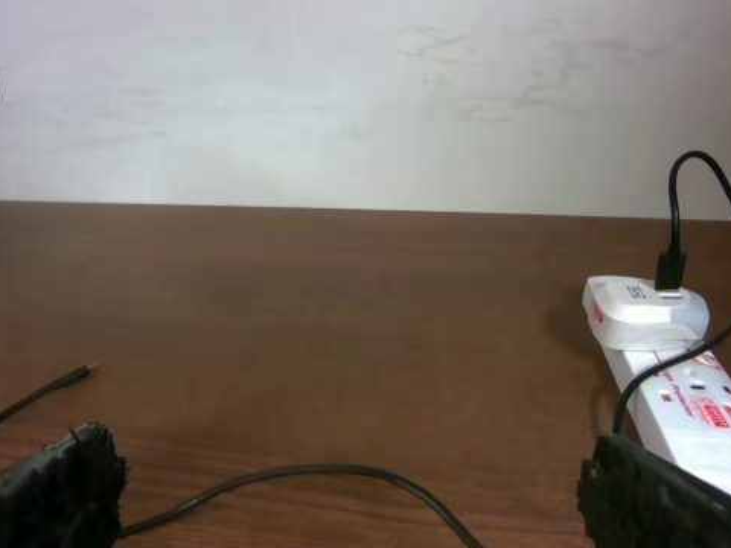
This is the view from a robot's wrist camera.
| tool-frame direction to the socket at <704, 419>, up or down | down |
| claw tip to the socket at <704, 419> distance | 279 mm |
